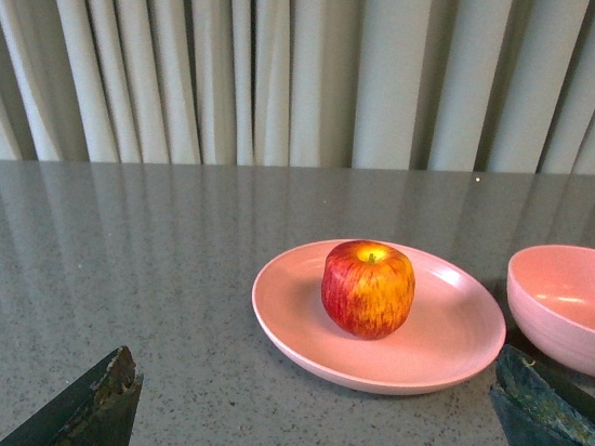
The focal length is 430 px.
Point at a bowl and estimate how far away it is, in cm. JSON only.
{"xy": [562, 285], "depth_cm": 36.9}
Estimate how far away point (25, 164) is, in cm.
71.0
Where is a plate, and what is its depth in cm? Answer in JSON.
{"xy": [450, 337], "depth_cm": 33.1}
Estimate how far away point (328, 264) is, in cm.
32.3
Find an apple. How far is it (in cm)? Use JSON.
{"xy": [369, 281], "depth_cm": 29.7}
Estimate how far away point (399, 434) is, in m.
0.26
